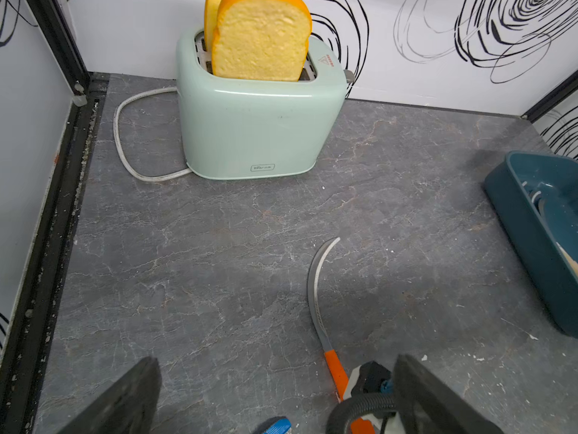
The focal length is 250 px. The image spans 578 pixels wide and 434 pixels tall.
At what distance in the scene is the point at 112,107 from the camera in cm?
42.5

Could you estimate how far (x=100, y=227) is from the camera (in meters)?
0.331

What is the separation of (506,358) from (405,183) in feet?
1.021

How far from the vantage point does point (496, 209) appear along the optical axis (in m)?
0.556

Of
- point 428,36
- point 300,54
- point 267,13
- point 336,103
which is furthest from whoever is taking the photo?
point 428,36

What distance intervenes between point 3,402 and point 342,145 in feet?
1.989

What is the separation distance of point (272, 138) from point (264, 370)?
280 millimetres

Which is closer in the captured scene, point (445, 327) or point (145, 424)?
point (145, 424)

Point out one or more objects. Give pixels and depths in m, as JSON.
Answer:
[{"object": "teal-blue storage box", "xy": [528, 211], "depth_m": 0.489}]

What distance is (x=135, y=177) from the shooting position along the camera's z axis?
371 millimetres

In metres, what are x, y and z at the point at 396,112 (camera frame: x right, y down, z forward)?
(0.260, -0.237, 0.638)

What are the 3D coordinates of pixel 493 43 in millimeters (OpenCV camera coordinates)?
(467, -372, 615)

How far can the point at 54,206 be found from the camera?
1.209 ft

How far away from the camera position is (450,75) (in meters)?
0.664

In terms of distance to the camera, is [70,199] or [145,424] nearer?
[145,424]

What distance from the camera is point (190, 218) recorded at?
373mm

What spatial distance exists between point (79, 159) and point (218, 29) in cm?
31.3

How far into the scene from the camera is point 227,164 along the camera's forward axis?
37.2 centimetres
